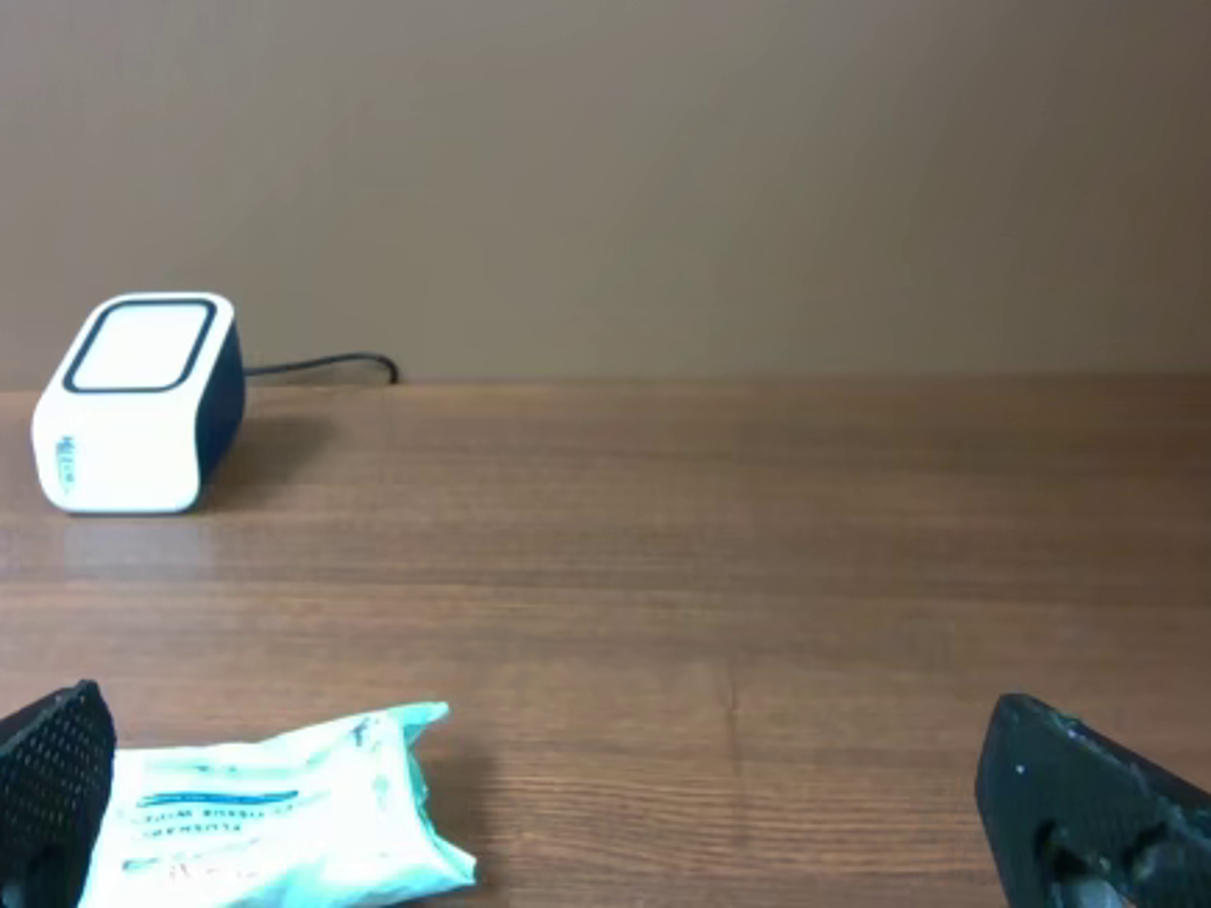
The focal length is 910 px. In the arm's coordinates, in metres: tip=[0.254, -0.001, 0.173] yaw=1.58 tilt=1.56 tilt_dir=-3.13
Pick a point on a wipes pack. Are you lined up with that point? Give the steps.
Wipes pack: at (279, 823)
Where the gripper would land, going straight down: below the picture
Offset right in the picture ≈ -0.084 m
Offset up in the picture ≈ 0.121 m
Picture right, in the arm's axes = (cos(yaw), sin(yaw)) = (cos(1.58), sin(1.58)) = (-0.009, 1.000)
Picture up, in the arm's axes = (-sin(yaw), cos(yaw)) = (-1.000, -0.009)
Move = offset right × picture right + offset up × picture up = -0.084 × (-0.009, 1.000) + 0.121 × (-1.000, -0.009) = (-0.120, -0.085) m
Target = tip + move = (0.254, -0.001) + (-0.120, -0.085) = (0.134, -0.086) m
Distance to move = √((-0.120)² + (-0.085)²) = 0.147 m
Lined up (within 0.02 m)? 0.147 ≥ 0.02, so no
